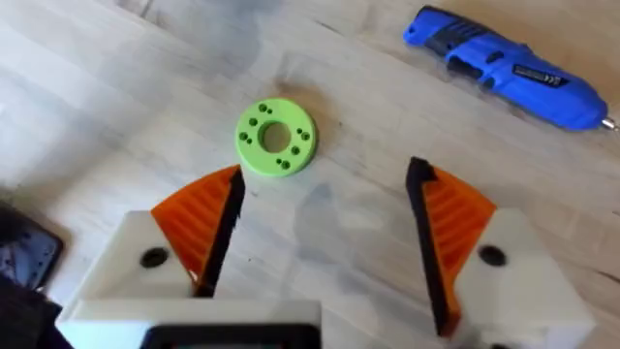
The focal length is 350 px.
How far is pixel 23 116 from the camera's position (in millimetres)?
476

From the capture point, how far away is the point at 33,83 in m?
0.480

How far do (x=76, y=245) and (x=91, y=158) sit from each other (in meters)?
0.111

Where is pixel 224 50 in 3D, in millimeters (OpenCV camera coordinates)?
(-113, -150, 446)

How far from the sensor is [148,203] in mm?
438

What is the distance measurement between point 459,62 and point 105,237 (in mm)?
460

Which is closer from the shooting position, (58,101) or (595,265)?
(595,265)

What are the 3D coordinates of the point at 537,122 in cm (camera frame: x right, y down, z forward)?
(24.1, -5.1, 38.2)

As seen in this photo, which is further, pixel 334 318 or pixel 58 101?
pixel 58 101

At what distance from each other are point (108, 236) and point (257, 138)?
0.227 metres

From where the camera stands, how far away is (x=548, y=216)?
0.370 metres

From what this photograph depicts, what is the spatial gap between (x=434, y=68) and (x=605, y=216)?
234mm

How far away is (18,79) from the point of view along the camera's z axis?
48.4cm

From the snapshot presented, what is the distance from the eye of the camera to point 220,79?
0.442m

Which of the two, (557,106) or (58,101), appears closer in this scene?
(557,106)

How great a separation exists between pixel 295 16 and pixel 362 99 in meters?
0.135

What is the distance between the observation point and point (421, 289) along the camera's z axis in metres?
0.380

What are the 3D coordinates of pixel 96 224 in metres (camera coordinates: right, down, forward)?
(-0.272, 0.069, 0.443)

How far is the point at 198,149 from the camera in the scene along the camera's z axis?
17.12 inches

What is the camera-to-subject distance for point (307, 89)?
0.424m

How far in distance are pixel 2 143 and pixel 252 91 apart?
0.351m
